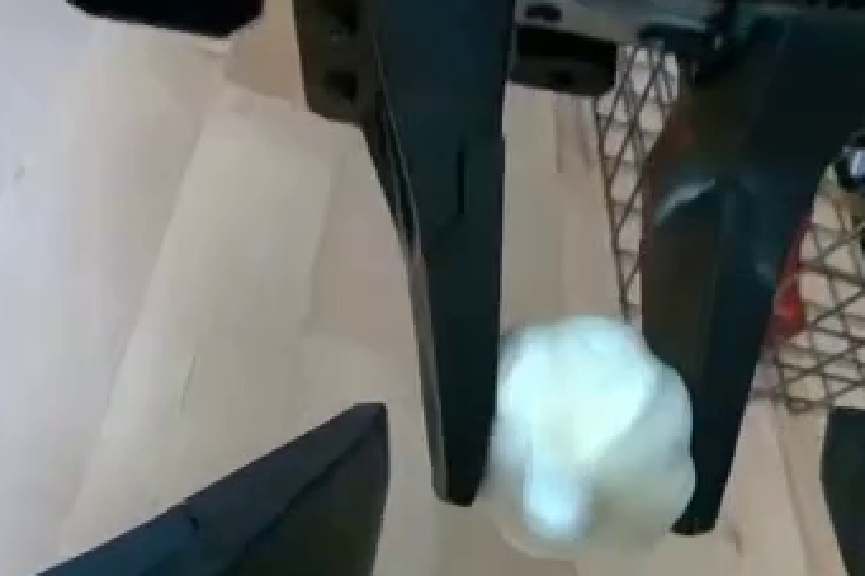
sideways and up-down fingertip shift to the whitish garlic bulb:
0.003 meters left; 0.006 meters down.
